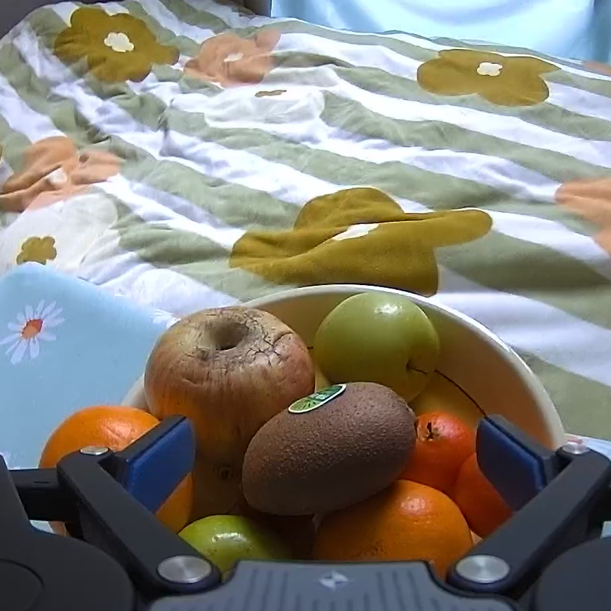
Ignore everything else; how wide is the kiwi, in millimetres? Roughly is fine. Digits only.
39

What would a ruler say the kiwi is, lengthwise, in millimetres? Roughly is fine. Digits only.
65

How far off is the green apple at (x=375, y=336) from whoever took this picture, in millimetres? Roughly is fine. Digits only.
219

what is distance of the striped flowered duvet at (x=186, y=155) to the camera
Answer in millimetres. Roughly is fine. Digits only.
839

